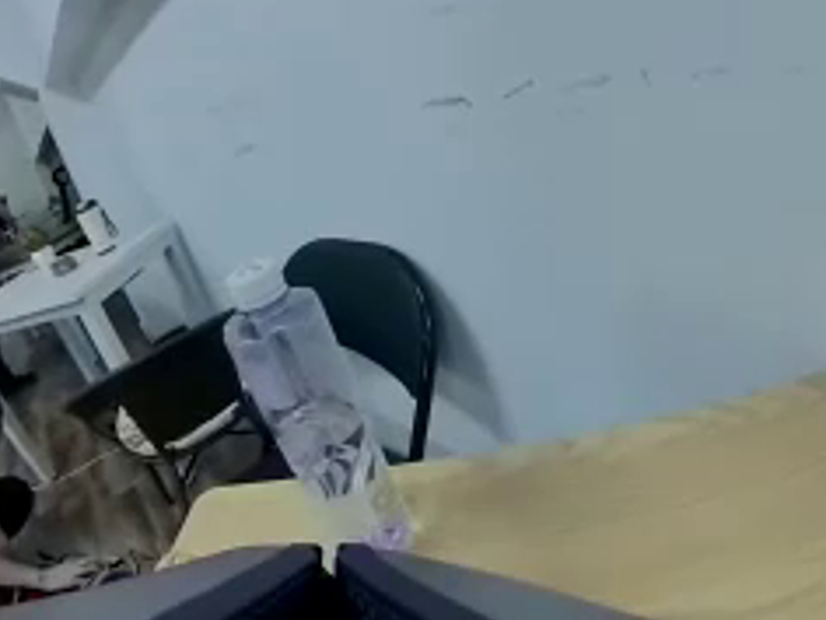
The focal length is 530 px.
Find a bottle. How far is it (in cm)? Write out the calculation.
Position in the image: (288, 359)
Edge pixels: (272, 430), (354, 391)
Size in the image = sqrt((354 - 272)^2 + (430 - 391)^2) = 91 px
Physical size ≈ 5.8 cm
Depth = focal length * physical size / size in the image = 530 * 5.8 / 91 = 33.8 cm
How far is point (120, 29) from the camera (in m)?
1.357
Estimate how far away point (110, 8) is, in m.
1.332
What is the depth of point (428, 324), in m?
0.707
